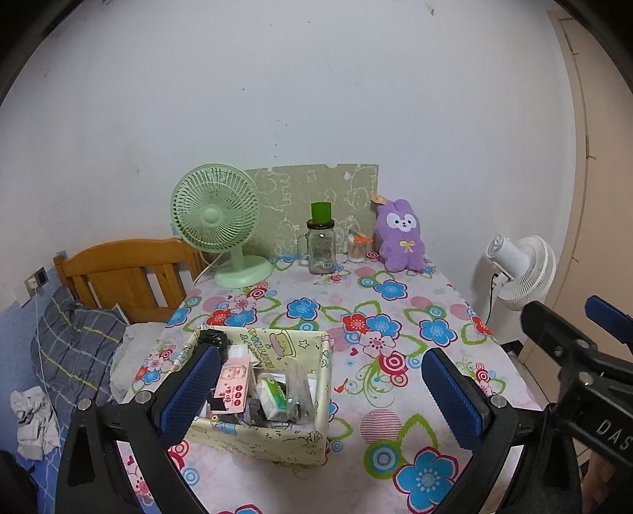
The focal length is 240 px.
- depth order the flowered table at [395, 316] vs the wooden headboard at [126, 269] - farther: the wooden headboard
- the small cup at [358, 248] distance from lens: 70.4cm
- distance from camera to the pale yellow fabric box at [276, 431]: 19.4cm
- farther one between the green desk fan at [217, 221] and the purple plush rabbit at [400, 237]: the purple plush rabbit
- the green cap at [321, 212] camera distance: 60.1cm
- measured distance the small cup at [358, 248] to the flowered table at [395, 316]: 27.3cm
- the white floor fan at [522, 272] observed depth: 62.7cm
